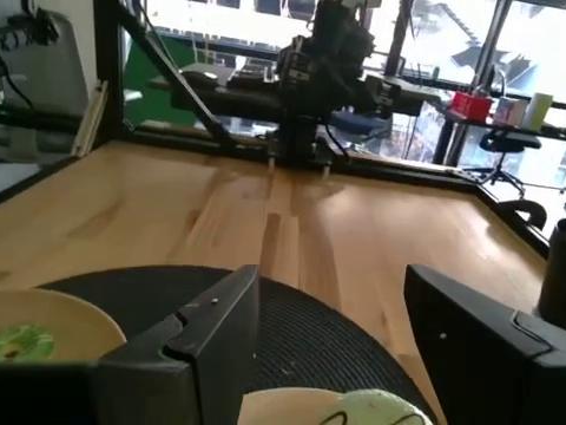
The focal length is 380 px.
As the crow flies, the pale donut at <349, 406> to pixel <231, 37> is 362 centimeters.
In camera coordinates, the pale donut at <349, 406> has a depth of 21 centimeters.
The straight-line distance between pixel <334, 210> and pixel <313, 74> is 20 centimeters.
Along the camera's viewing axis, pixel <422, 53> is 336 centimeters out.
